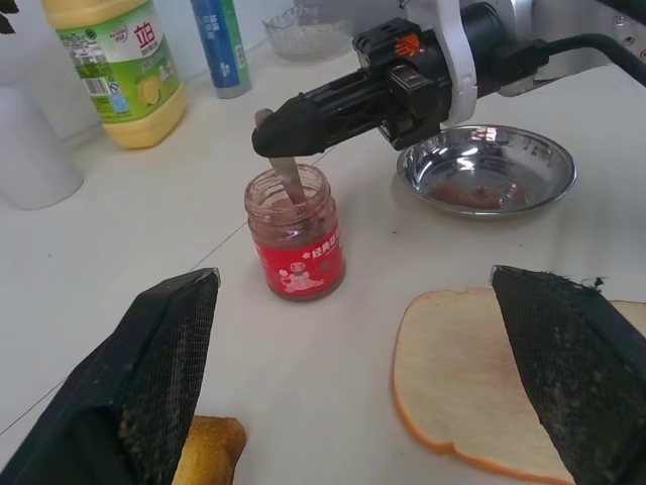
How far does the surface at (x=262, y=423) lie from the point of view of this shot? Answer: 0.214 m
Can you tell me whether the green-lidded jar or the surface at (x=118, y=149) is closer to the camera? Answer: not in view
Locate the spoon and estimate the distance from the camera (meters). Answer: (x=287, y=182), 0.242 m
